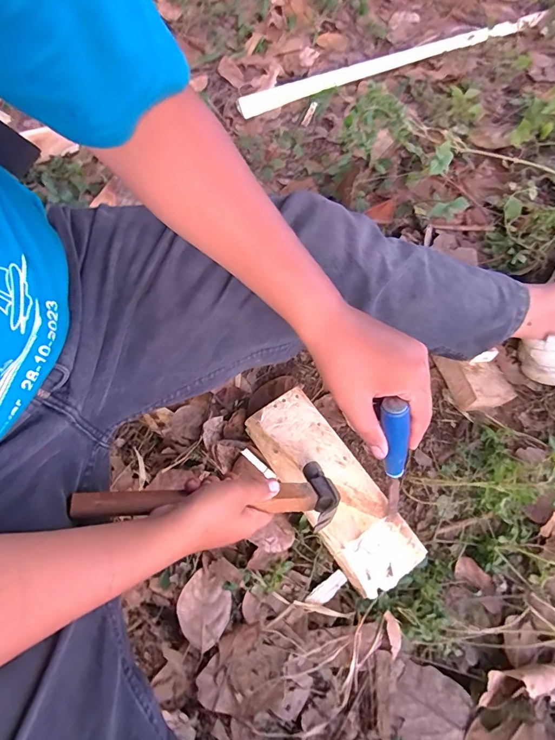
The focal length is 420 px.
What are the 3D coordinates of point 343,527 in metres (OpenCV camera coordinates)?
(0.082, 0.195, 0.516)

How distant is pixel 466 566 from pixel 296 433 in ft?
0.91

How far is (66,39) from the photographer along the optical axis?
0.732 feet

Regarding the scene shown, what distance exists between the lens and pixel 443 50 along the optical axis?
1.04 metres

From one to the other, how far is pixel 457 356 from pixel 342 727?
0.49m

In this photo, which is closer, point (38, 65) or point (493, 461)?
point (38, 65)

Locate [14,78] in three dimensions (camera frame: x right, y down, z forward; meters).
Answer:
(-0.141, -0.156, 0.224)

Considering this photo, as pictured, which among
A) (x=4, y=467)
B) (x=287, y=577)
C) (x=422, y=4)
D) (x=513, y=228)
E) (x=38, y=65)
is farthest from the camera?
(x=422, y=4)

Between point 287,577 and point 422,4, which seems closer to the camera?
point 287,577

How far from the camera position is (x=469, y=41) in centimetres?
100.8

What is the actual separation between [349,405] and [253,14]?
3.835 ft

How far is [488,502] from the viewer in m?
0.56

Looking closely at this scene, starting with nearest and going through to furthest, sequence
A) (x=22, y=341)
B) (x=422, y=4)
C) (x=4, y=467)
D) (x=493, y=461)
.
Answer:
1. (x=22, y=341)
2. (x=4, y=467)
3. (x=493, y=461)
4. (x=422, y=4)

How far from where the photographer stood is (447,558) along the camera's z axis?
548 mm

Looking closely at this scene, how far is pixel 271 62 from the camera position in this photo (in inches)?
39.73

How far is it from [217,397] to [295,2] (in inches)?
43.31

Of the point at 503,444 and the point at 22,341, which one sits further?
the point at 503,444

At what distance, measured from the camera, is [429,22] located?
43.22 inches

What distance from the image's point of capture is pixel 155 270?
418 mm

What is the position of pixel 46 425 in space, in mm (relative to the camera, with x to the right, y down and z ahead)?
(-195, 47, 353)

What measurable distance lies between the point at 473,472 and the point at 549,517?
10.1cm

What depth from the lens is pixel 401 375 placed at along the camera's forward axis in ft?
1.11

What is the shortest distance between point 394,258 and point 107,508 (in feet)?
1.38
